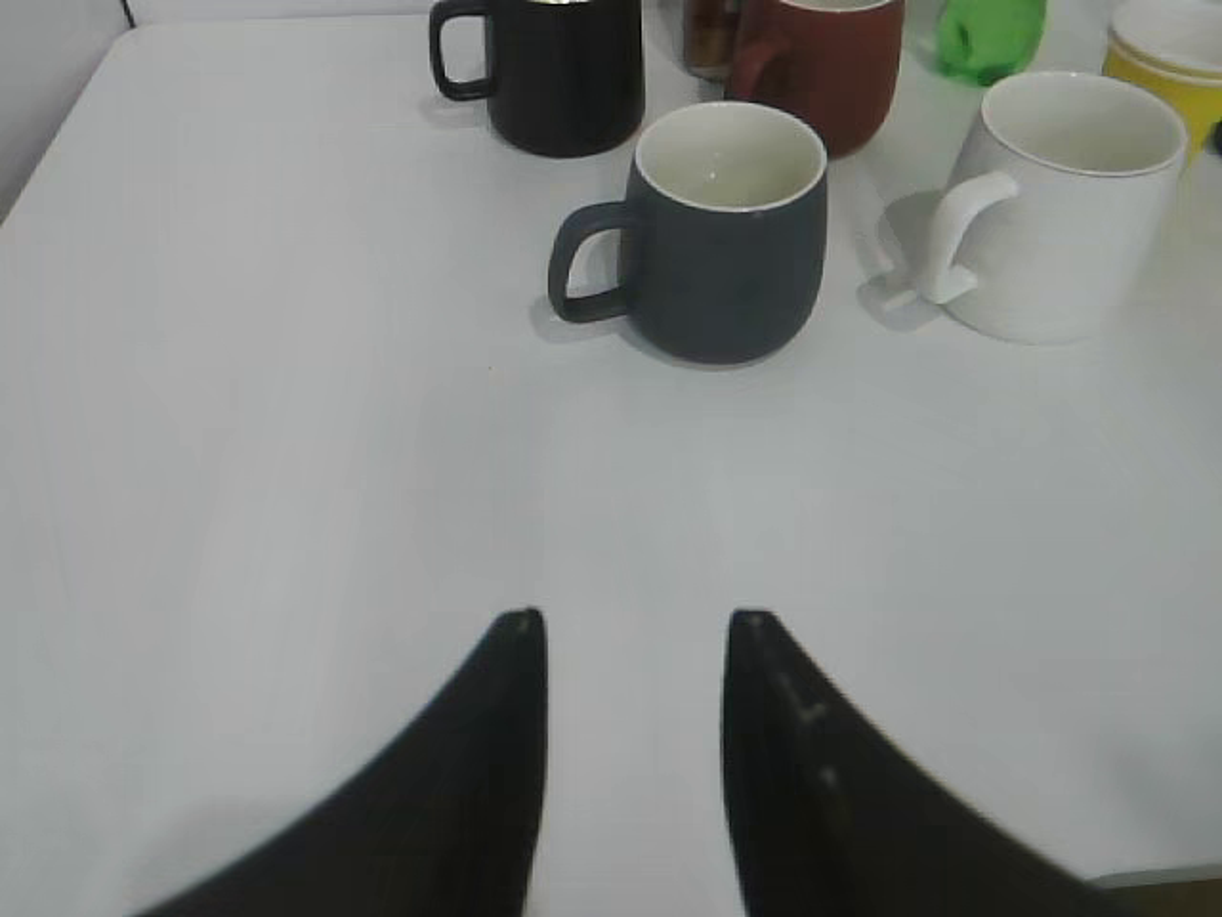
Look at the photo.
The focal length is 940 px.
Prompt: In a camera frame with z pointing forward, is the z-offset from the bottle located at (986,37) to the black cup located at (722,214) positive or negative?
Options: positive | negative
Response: negative

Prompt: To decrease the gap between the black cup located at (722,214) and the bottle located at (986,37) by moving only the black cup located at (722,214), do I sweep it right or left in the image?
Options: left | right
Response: right

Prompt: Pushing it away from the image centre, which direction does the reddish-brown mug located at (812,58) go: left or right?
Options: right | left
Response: right

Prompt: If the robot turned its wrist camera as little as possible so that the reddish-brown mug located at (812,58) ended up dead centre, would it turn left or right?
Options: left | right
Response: right

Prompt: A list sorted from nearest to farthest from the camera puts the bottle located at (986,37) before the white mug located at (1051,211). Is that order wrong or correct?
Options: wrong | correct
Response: wrong

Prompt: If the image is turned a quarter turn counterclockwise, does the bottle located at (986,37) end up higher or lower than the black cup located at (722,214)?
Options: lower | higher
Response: higher

